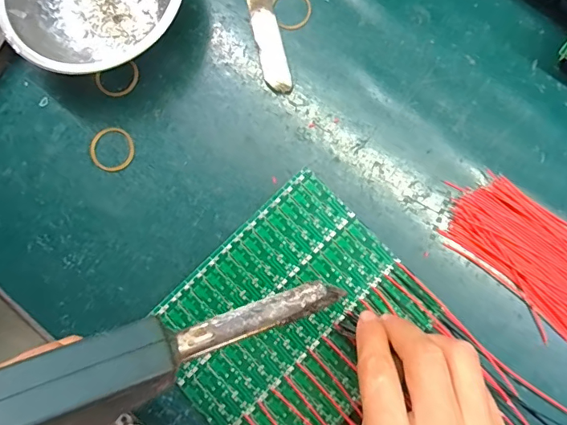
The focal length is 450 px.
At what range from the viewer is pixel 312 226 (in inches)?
11.59

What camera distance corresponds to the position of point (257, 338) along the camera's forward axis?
291 mm

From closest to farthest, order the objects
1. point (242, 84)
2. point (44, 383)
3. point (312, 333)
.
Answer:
point (44, 383) < point (312, 333) < point (242, 84)

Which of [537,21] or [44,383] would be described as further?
[537,21]

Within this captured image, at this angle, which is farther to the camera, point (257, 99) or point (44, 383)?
point (257, 99)

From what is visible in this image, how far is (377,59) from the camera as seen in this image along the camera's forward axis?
1.026ft

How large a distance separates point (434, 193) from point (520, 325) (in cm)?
9.7

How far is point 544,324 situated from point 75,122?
1.124 ft

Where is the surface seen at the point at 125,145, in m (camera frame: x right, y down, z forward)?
(-0.111, -0.049, 0.318)

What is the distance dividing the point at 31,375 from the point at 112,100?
201 mm

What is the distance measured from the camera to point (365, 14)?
0.32 metres

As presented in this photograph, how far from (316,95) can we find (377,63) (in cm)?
4.9

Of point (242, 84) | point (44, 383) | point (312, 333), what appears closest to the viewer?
point (44, 383)

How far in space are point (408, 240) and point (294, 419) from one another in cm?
13.0

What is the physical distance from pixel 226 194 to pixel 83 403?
16.0 centimetres

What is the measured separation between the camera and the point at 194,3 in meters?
0.33

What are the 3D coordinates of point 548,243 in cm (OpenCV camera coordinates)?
(16.9, 1.8, 29.0)

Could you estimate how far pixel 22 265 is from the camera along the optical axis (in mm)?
318

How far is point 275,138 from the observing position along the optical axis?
1.025ft

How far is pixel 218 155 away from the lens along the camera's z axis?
0.32 meters

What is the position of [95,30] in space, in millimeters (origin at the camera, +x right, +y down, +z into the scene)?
(-139, -137, 327)

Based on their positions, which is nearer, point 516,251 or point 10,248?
point 516,251

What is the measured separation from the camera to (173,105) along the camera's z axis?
32.0 cm
